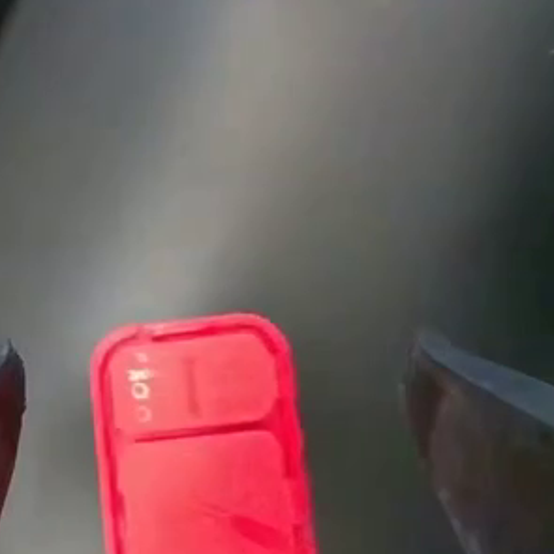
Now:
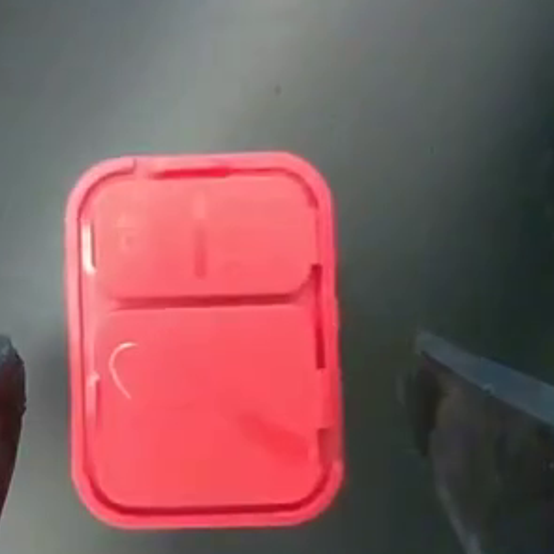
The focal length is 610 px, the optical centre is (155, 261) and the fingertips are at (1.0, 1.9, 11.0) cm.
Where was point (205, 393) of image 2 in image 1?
[204, 503]
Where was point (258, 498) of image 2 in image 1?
out of view
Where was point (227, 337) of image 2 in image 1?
[217, 458]
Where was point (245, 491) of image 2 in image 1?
out of view
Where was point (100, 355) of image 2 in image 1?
[124, 481]
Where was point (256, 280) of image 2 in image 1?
[234, 413]
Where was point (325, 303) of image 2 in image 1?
[289, 427]
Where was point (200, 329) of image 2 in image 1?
[196, 454]
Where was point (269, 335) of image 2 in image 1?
[248, 454]
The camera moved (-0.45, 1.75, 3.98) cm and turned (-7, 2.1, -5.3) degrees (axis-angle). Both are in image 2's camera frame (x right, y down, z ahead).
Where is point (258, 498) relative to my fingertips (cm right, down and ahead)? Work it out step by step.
In image 1: out of view, so can't triangulate
Estimated depth ~ 10.2 cm
Right of the camera = (x - centre x) * depth / focal length = (258 - 155) * 10.2 / 610 = 1.7 cm
Down from the camera = (y - centre y) * depth / focal length = (498 - 261) * 10.2 / 610 = 4.0 cm
From the fingertips = (right, down, depth) - fingertips = (1.7, 4.0, 10.2) - (1.0, 1.9, 11.0) = (0.7, 2.1, -0.8) cm
Between the fingers? maybe
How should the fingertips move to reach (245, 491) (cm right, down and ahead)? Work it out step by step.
In image 1: out of view, so can't triangulate
Estimated depth ~ 10.2 cm
Right of the camera = (x - centre x) * depth / focal length = (245 - 155) * 10.2 / 610 = 1.5 cm
Down from the camera = (y - centre y) * depth / focal length = (491 - 261) * 10.2 / 610 = 3.8 cm
From the fingertips = (right, down, depth) - fingertips = (1.5, 3.8, 10.2) - (1.0, 1.9, 11.0) = (0.5, 1.9, -0.8) cm
Between the fingers? maybe
